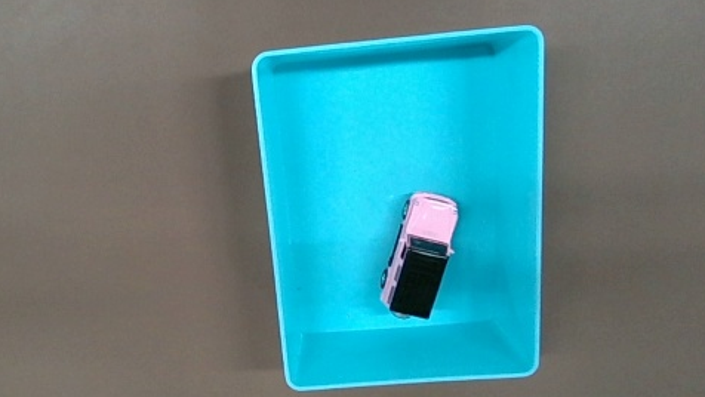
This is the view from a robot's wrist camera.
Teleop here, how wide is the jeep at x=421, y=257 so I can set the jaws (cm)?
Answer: 5.3cm
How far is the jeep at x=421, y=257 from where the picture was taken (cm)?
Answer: 55.9cm
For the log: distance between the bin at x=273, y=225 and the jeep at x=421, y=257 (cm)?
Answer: 15.6cm
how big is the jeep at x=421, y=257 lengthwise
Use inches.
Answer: 5.0in
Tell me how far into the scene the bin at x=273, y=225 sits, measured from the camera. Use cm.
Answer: 50.8cm
